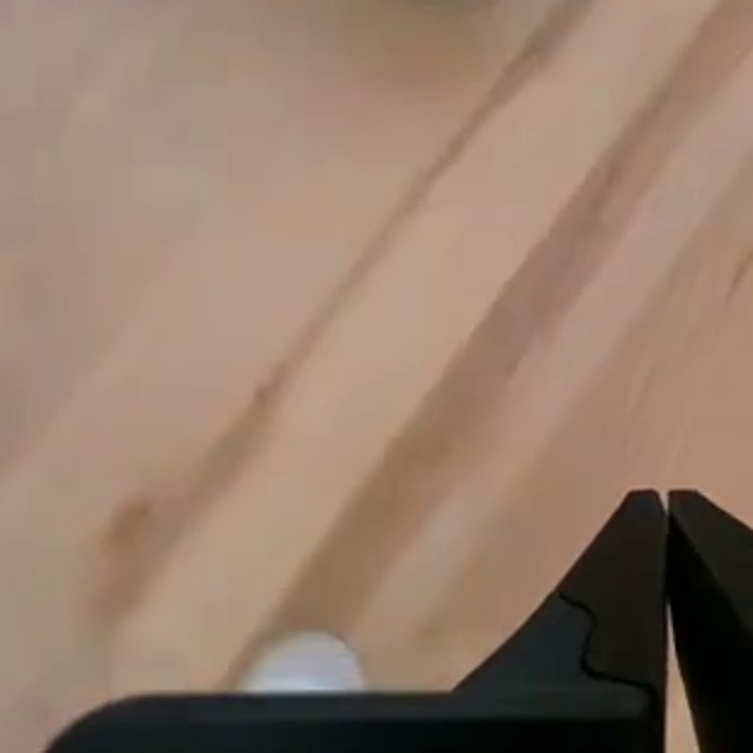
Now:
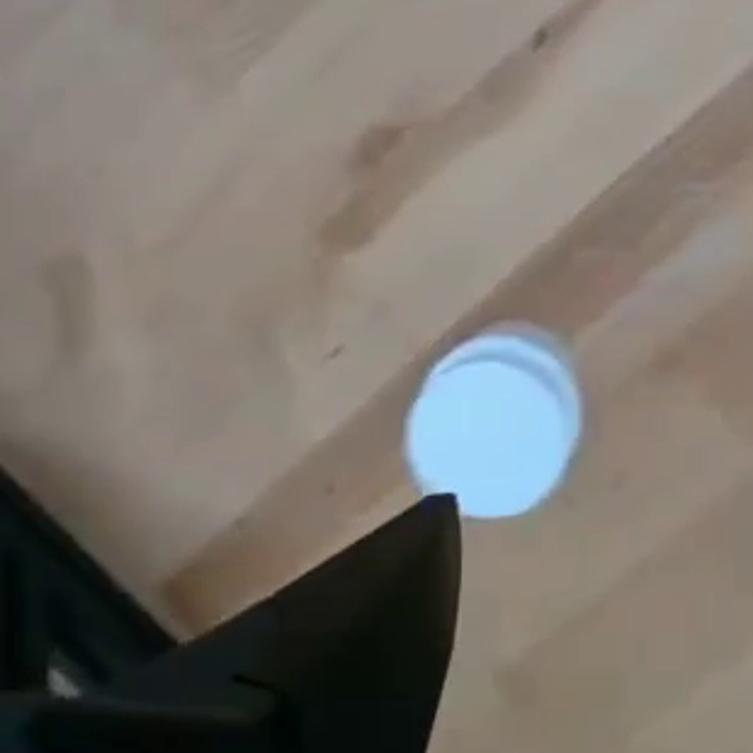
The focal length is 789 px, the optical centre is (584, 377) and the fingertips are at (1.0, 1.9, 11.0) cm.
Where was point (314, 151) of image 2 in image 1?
[69, 542]
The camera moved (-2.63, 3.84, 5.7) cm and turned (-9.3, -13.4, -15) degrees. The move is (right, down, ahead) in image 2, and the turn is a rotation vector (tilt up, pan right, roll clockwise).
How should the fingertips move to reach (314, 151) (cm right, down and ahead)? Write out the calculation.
Match in image 1: (69, 542)
Lens distortion: small
Corrected for the turn = (69, 542) rotated by (9.3, 13.4, 15) degrees = (297, 302)
Parallax in y = 302 - 151 = 151 px
Pixels from centre = 302 - 377 = -75 px
Depth = (focal length * move down - pixels from centre * move ahead) / parallax = (789 * 3.84 - (-75) * 5.7) / 151 = (3029.76 - (-427.5)) / 151 = 3457.26 / 151 = 22.9 cm
Right of the camera = (x - centre x) * depth / focal length = (314 - 584) * 22.9 / 789 = -7.8 cm
Down from the camera = (y - centre y) * depth / focal length = (151 - 377) * 22.9 / 789 = -6.6 cm
From the fingertips = (right, down, depth) - fingertips = (-7.8, -6.6, 22.9) - (1.0, 1.9, 11.0) = (-8.8, -8.5, 11.9) cm
Between the fingers? no
